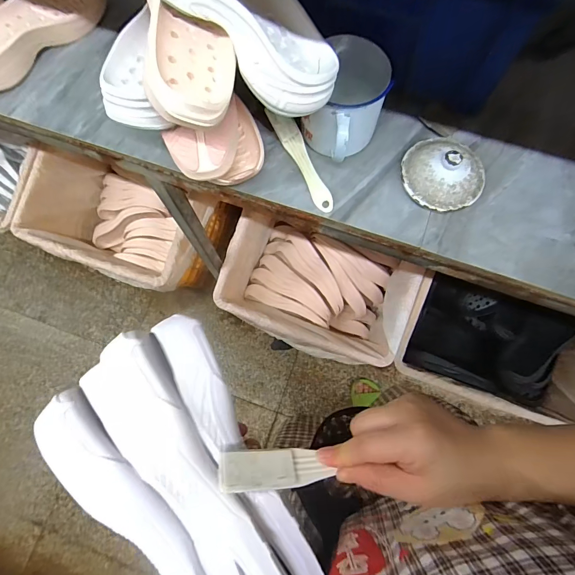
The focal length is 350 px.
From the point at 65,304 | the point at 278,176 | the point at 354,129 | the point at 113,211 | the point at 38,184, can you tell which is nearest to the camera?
the point at 354,129

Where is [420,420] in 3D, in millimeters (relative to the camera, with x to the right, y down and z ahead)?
(93, 94, 247)

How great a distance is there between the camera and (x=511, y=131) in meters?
0.466

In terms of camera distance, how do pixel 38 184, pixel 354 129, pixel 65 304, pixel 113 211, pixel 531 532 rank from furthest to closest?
pixel 65 304, pixel 113 211, pixel 38 184, pixel 354 129, pixel 531 532

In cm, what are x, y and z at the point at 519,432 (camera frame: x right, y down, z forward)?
(17.4, 10.9, 26.4)

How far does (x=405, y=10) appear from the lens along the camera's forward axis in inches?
15.94

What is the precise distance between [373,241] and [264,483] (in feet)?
1.010

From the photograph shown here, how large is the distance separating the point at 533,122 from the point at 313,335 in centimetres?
56.9

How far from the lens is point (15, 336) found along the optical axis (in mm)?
1408

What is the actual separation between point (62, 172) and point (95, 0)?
622 millimetres

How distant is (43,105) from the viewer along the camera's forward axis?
50.1 centimetres

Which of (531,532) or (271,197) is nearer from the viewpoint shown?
(531,532)

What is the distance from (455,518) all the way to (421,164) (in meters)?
0.369

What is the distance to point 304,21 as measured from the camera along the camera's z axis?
346mm

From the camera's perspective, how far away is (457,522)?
24.2 cm

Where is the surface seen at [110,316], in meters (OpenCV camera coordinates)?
(-0.716, 0.117, 1.423)

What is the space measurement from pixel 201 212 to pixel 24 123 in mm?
455

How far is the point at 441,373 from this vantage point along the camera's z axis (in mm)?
890

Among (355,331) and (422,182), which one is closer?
(422,182)

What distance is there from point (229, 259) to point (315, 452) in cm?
65.6

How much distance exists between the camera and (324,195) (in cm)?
44.5

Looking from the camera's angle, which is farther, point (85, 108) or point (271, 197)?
point (85, 108)

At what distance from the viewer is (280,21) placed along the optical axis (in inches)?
13.54
